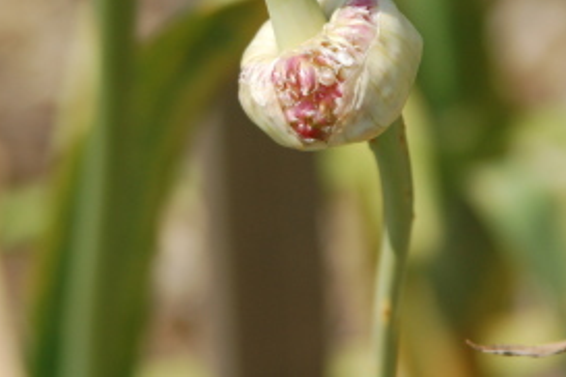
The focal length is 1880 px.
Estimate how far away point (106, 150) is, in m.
0.400
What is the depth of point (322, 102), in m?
0.305
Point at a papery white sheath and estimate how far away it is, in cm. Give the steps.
Pixel: (332, 73)
Opposite edges: (251, 119), (413, 30)
Apparent size = √((413 - 251)² + (119 - 30)²) = 185 px
Real size ≈ 3.0 cm
Depth = focal length × real size / apparent size = 1880 × 3.0 / 185 = 30.5 cm
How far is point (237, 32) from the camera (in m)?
0.447
